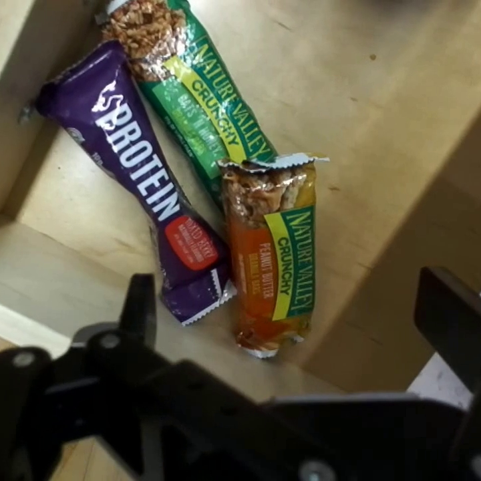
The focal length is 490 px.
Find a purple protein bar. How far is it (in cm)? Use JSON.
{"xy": [131, 147], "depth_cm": 23.0}
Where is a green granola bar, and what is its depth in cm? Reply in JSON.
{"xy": [208, 107], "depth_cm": 23.4}
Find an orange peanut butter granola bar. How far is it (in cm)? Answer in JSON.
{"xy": [268, 266], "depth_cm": 24.3}
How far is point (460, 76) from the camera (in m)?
0.257
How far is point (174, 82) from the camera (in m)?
0.231
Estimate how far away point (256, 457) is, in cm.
7.2
